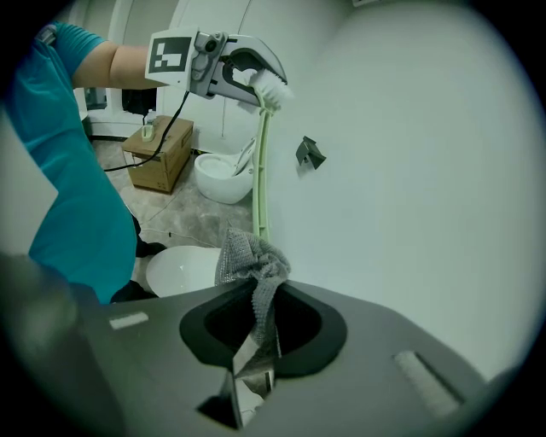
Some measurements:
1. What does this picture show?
A person in a blue top works in a bathroom with a hand-held gripper holding a light green brush, while the gripper nearest the camera holds a grey cloth against its handle.
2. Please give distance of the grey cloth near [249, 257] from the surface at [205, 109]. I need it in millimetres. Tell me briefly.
Close to 1846 mm.
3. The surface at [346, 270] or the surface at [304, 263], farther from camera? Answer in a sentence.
The more distant is the surface at [304, 263].
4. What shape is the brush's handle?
It is long and thin, like a stick.
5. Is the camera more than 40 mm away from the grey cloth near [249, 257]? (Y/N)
Y
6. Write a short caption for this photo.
Two grippers handle a green brush and a grey cloth in a bathroom.
